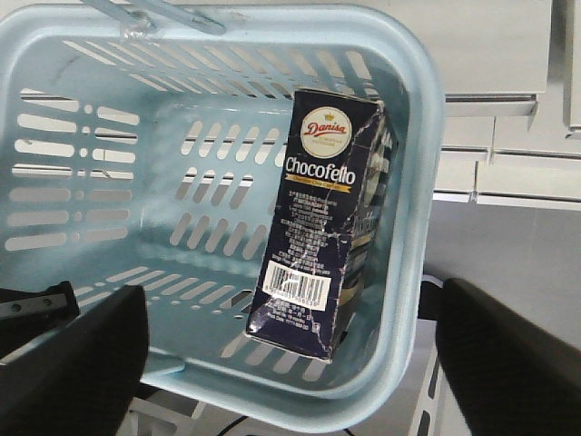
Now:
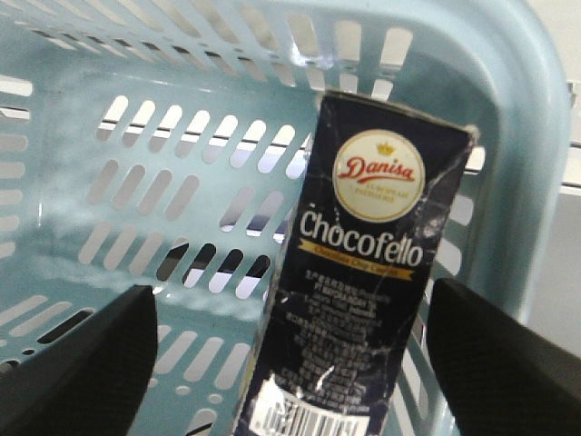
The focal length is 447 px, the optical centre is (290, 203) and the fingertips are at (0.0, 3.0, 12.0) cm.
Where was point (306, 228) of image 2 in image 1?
[289, 167]
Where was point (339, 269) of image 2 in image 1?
[306, 187]
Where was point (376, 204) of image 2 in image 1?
[324, 148]
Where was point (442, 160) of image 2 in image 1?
[362, 121]
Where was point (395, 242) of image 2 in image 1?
[336, 168]
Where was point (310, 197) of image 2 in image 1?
[291, 149]
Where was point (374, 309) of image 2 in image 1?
[327, 209]
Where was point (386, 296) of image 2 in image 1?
[333, 201]
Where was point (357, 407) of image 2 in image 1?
[321, 270]
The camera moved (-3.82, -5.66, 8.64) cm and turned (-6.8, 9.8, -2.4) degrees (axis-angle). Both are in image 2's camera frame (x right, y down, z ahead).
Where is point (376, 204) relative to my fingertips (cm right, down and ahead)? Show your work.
Same point in image 1: (324, 148)
Lens distortion: small
Corrected for the turn = (324, 148) rotated by (6.8, -9.8, 2.4) degrees = (251, 93)
Parallax in x = 251 − 376 = -125 px
Pixels from centre = 251 − 290 = -39 px
Depth = (focal length × move right − pixels from centre × move ahead) / parallax = (447 × (-3.82) − (-39) × 8.64) / (-125) = (-1707.54 − (-336.96)) / (-125) = -1370.58 / (-125) = 11.0 cm
Right of the camera = (x − centre x) × depth / focal length = (376 − 290) × 11.0 / 447 = 2.1 cm
Down from the camera = (y − centre y) × depth / focal length = (204 − 203) × 11.0 / 447 = 0.0 cm
From the fingertips = (right, down, depth) − fingertips = (2.1, 0.0, 11.0) − (0.0, 3.0, 12.0) = (2.1, -3.0, -1.0) cm
Between the fingers? no
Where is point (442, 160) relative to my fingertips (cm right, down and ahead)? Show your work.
Same point in image 1: (362, 121)
Lens distortion: small
Corrected for the turn = (362, 121) rotated by (6.8, -9.8, 2.4) degrees = (290, 68)
Parallax in x = 290 − 442 = -152 px
Pixels from centre = 290 − 290 = 0 px
Depth = (focal length × move right − pixels from centre × move ahead) / parallax = (447 × (-3.82) − 0 × 8.64) / (-152) = (-1707.54 − 0) / (-152) = -1707.54 / (-152) = 11.2 cm
Right of the camera = (x − centre x) × depth / focal length = (442 − 290) × 11.2 / 447 = 3.8 cm
Down from the camera = (y − centre y) × depth / focal length = (160 − 203) × 11.2 / 447 = -1.1 cm
From the fingertips = (right, down, depth) − fingertips = (3.8, -1.1, 11.2) − (0.0, 3.0, 12.0) = (3.8, -4.1, -0.8) cm
Between the fingers? no
